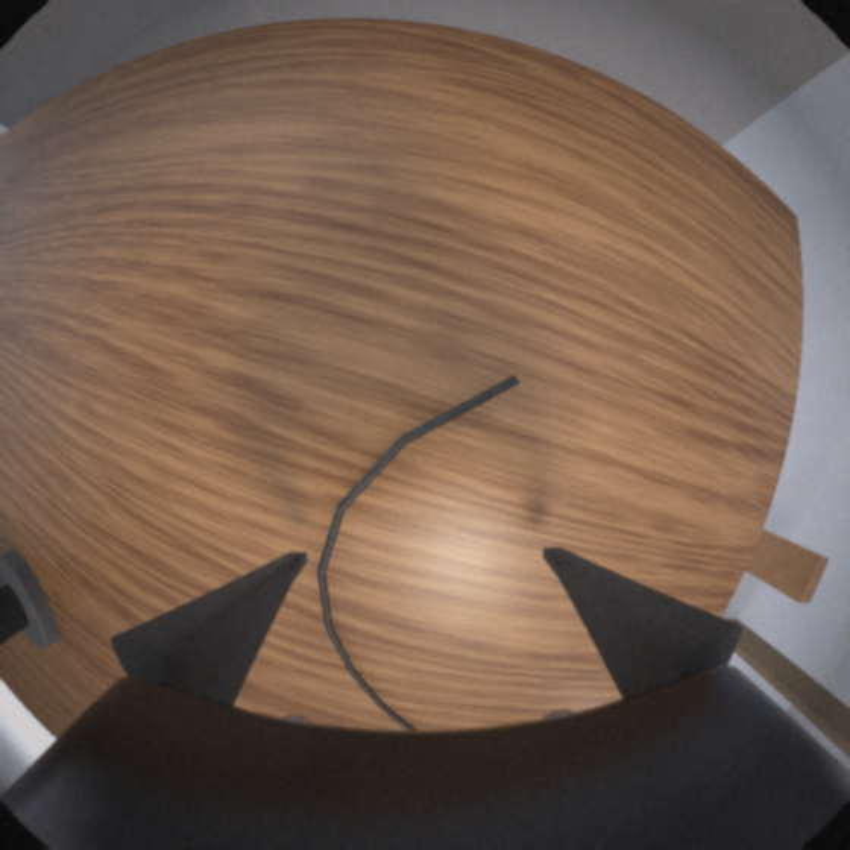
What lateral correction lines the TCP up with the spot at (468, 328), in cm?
right 1.6 centimeters
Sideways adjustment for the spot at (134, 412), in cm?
left 13.6 centimeters
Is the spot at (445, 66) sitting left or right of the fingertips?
right
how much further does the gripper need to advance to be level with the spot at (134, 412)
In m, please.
0.013 meters
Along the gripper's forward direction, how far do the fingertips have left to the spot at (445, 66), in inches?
0.4 inches
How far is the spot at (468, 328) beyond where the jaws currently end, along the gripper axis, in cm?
1.2 centimeters
